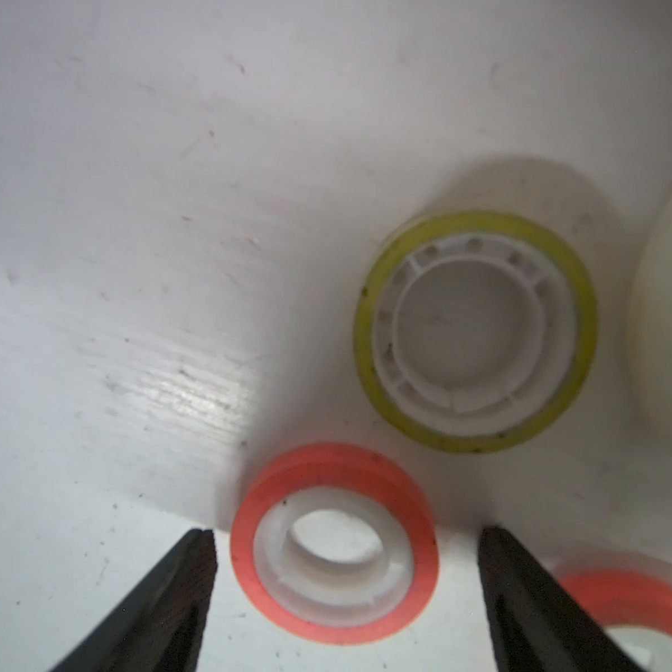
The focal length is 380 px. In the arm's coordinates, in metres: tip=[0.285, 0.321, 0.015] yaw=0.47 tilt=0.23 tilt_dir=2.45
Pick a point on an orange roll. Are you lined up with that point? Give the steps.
Orange roll: pixel (271, 499)
Going straight down, the gripper lands at: (347, 531)
Error right in the picture ≈ -0.018 m
Error up in the picture ≈ 0.013 m
Picture right, in the arm's axes = (cos(yaw), sin(yaw)) = (cos(0.47), sin(0.47)) = (0.892, 0.453)
Picture up, in the arm's axes = (-sin(yaw), cos(yaw)) = (-0.453, 0.892)
Move = error right × picture right + error up × picture up = -0.018 × (0.892, 0.453) + 0.013 × (-0.453, 0.892) = (-0.022, 0.003) m
Goal = tip + move = (0.285, 0.321) + (-0.022, 0.003) = (0.263, 0.324) m
Distance to move = √((-0.022)² + 0.003²) = 0.022 m
Lined up (within 0.02 m)? 0.022 ≥ 0.02, so no
